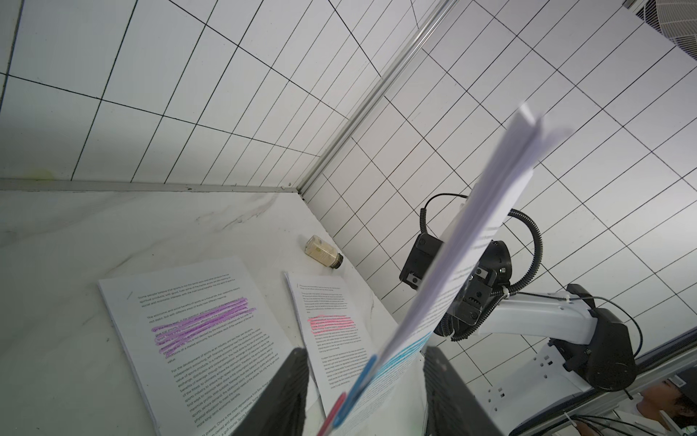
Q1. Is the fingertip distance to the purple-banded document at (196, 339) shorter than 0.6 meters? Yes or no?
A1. yes

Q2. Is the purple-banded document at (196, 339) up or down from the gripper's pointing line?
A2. down

